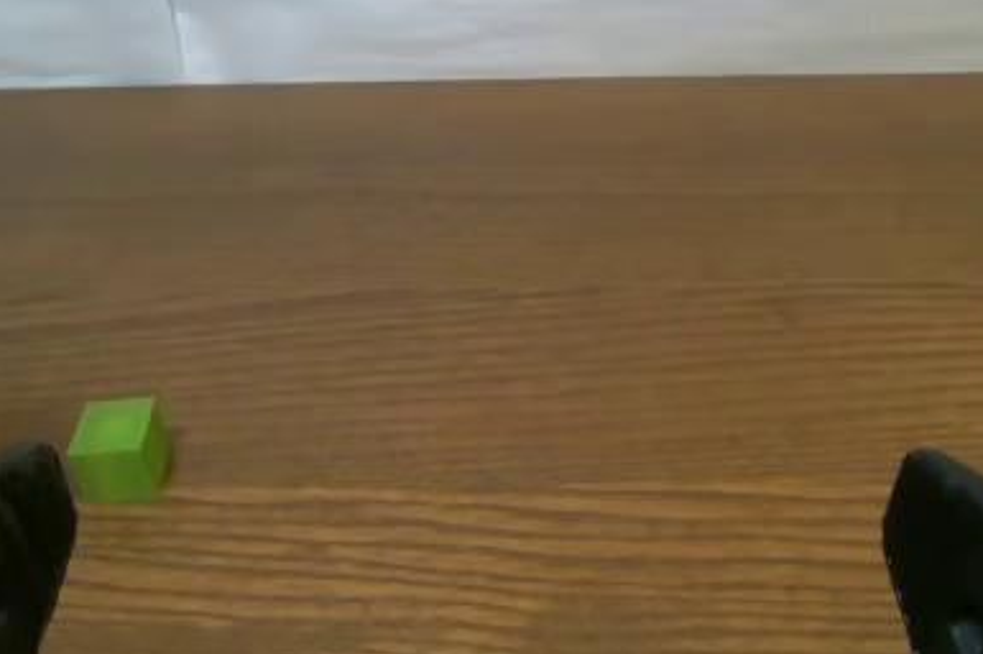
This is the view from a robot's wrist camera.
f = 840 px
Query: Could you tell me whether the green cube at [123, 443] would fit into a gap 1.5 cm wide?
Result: no
